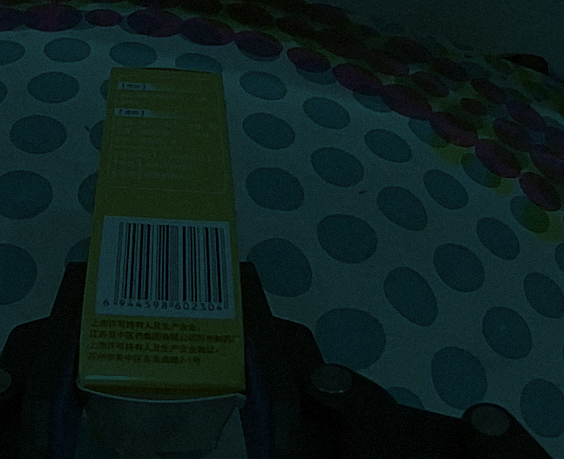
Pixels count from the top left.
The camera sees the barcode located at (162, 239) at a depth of 102 mm.
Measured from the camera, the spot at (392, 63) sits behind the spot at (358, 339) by 134 mm.
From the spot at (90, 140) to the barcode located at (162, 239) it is 126 mm.
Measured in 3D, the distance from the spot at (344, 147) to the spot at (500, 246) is 86 mm.
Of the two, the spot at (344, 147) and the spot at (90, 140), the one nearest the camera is the spot at (90, 140).
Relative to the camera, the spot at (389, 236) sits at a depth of 216 mm.
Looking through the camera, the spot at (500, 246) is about 229 mm away.
